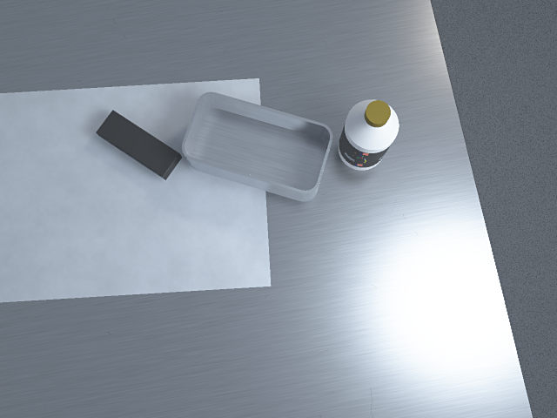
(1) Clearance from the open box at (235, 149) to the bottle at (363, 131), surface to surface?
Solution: 12mm
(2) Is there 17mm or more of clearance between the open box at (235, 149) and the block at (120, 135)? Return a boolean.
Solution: False
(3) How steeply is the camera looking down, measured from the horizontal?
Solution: 79 deg
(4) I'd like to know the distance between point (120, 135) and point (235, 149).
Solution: 164mm
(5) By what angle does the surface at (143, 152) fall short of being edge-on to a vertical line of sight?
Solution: 90 deg
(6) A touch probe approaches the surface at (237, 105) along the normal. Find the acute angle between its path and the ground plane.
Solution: 1 deg
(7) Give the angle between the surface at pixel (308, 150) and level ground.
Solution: 0 deg
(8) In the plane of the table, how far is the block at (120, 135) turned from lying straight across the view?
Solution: 34 deg
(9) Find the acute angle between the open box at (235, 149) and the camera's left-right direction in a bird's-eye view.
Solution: 17 deg
